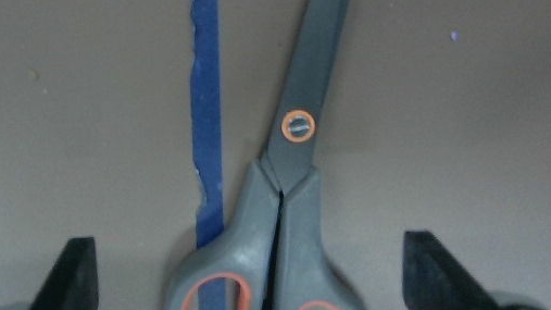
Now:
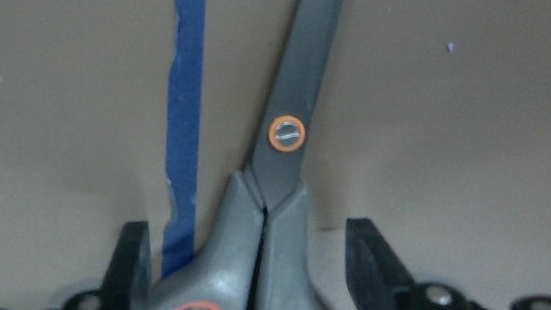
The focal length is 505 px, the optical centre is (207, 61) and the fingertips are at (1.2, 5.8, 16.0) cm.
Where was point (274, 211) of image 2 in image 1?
[289, 194]
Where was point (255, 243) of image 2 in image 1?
[273, 222]
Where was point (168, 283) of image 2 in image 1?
[198, 255]
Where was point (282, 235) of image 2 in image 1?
[296, 215]
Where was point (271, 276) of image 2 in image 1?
[287, 251]
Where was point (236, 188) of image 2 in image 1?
[254, 175]
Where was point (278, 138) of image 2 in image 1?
[290, 130]
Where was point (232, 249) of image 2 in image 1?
[251, 228]
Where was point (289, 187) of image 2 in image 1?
[302, 173]
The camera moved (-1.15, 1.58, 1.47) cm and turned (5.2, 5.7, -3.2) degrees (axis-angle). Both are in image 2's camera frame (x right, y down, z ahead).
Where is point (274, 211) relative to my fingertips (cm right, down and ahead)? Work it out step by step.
Match in image 1: (289, 194)
Lens distortion: small
Corrected for the turn = (289, 194) rotated by (-5.2, -5.7, 3.2) degrees = (231, 246)
Disparity in x = 231 - 274 = -43 px
Pixels from centre = 231 - 207 = 24 px
Depth = (focal length * move right - pixels from centre * move ahead) / disparity = (505 * (-1.15) - 24 * 1.47) / (-43) = (-580.75 - 35.28) / (-43) = -616.03 / (-43) = 14.3 cm
Right of the camera = (x - centre x) * depth / focal length = (274 - 207) * 14.3 / 505 = 1.9 cm
Down from the camera = (y - centre y) * depth / focal length = (211 - 61) * 14.3 / 505 = 4.2 cm
Offset = (right, down, depth) - fingertips = (1.9, 4.2, 14.3) - (1.2, 5.8, 16.0) = (0.7, -1.6, -1.7) cm
Between the fingers? maybe
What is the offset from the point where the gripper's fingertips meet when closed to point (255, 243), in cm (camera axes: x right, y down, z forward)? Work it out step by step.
Match in image 1: (273, 222)
Lens distortion: small
Corrected for the turn = (273, 222) rotated by (-5.2, -5.7, 3.2) degrees = (213, 275)
Disparity in x = 213 - 255 = -42 px
Pixels from centre = 213 - 207 = 6 px
Depth = (focal length * move right - pixels from centre * move ahead) / disparity = (505 * (-1.15) - 6 * 1.47) / (-42) = (-580.75 - 8.82) / (-42) = -589.57 / (-42) = 14.0 cm
Right of the camera = (x - centre x) * depth / focal length = (255 - 207) * 14.0 / 505 = 1.3 cm
Down from the camera = (y - centre y) * depth / focal length = (243 - 61) * 14.0 / 505 = 5.0 cm
Offset = (right, down, depth) - fingertips = (1.3, 5.0, 14.0) - (1.2, 5.8, 16.0) = (0.1, -0.8, -2.0) cm
Between the fingers? yes
